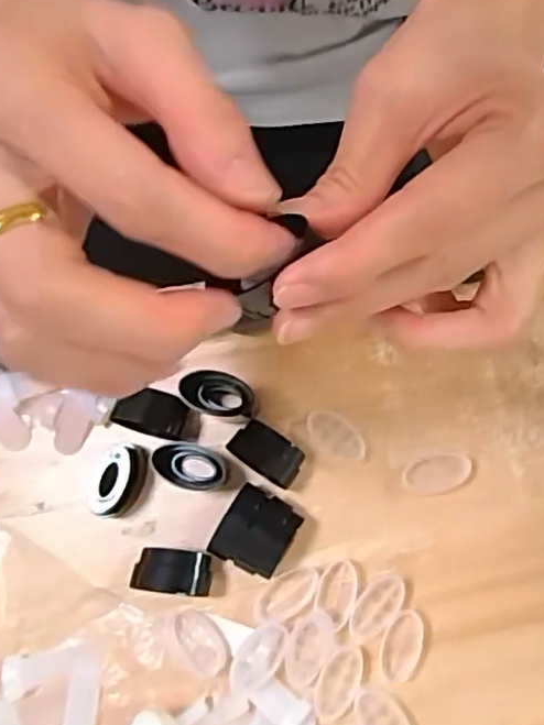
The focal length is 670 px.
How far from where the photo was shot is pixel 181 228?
0.548ft

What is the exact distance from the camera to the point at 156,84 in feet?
0.600

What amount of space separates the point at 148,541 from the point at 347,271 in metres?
0.198

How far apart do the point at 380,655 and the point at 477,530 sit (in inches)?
2.80

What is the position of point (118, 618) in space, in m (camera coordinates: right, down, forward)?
(-0.065, 0.118, 0.321)

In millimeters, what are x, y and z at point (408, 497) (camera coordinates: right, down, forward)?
(68, 66, 311)

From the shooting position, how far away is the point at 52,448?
34.2cm

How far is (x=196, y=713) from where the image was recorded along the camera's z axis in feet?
0.990

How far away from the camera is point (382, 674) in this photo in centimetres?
29.4

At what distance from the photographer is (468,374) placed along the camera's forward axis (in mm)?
318

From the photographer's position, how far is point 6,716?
0.314 metres

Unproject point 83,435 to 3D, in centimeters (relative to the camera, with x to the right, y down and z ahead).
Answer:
(-8.4, 3.6, 34.0)

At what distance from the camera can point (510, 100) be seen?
17.2cm

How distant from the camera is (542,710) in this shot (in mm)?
282

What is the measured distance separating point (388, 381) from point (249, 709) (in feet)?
0.528

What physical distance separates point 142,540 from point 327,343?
0.414 ft
